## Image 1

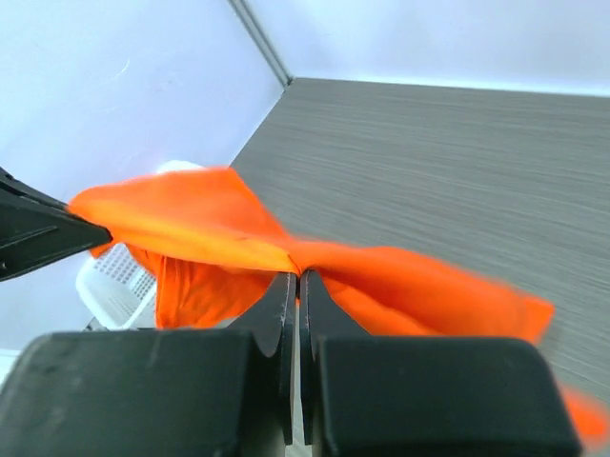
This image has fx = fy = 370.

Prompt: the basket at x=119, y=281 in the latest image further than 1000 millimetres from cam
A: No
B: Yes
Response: A

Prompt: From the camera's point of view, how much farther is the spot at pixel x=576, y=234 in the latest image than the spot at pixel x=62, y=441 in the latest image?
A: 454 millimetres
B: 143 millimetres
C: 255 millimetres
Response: A

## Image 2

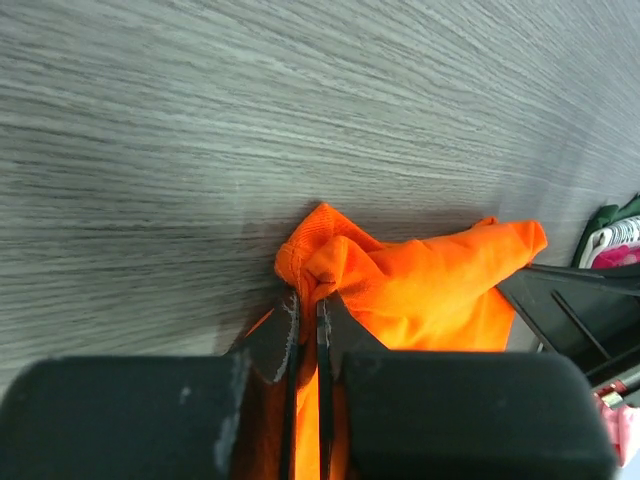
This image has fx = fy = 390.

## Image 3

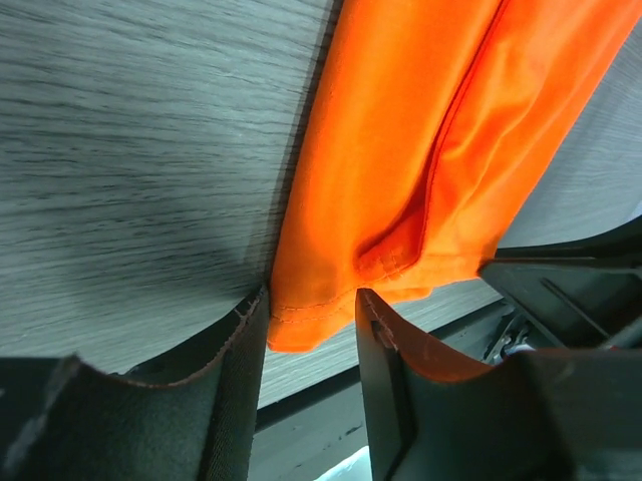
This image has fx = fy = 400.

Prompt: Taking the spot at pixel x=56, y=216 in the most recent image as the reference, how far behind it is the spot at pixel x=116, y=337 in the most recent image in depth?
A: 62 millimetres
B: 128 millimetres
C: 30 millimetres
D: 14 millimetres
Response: C

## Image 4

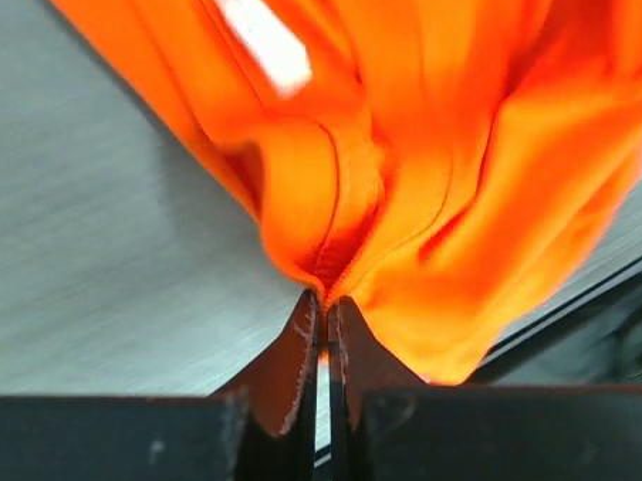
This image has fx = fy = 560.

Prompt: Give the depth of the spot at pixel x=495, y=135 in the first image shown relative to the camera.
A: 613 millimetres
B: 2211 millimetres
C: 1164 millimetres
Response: A

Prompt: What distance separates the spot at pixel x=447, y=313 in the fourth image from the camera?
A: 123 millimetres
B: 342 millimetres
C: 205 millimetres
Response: C

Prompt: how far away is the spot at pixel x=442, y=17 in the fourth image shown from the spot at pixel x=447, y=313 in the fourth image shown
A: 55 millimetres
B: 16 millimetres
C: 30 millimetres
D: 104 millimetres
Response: D

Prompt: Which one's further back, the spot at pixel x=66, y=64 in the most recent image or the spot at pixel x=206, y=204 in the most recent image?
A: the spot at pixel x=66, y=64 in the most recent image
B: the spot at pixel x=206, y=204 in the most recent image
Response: B

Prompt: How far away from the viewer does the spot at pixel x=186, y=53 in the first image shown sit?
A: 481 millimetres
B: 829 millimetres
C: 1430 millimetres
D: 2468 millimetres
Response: B

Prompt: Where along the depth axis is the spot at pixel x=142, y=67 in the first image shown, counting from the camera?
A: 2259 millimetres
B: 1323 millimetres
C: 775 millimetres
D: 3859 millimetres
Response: C

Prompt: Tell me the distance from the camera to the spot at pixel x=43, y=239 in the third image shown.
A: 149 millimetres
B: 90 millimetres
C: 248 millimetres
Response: B

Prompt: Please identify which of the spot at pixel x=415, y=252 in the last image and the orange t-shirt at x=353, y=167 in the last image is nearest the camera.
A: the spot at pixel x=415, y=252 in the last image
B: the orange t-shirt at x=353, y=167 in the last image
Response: B

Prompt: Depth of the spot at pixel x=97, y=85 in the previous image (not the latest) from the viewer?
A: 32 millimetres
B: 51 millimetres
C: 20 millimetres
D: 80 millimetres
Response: D

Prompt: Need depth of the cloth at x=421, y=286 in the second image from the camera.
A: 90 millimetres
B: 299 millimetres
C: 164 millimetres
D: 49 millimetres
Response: C

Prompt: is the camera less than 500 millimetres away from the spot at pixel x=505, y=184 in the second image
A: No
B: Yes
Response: B

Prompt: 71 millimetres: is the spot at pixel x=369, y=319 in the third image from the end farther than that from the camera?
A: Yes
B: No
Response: A

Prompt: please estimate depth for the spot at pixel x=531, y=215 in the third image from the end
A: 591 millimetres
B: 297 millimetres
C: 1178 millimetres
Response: B

